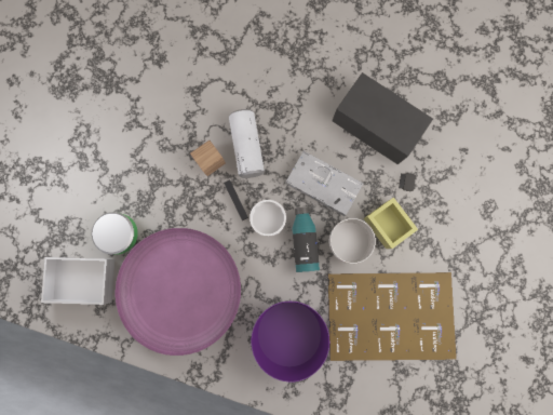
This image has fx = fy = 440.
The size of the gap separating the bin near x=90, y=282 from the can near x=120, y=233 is 0.010 meters.
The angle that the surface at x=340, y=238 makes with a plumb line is 90 deg.
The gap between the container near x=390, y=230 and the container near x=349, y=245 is 0.011 meters.
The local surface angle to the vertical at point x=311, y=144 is 90 deg.
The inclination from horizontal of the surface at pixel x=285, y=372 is 83 deg.
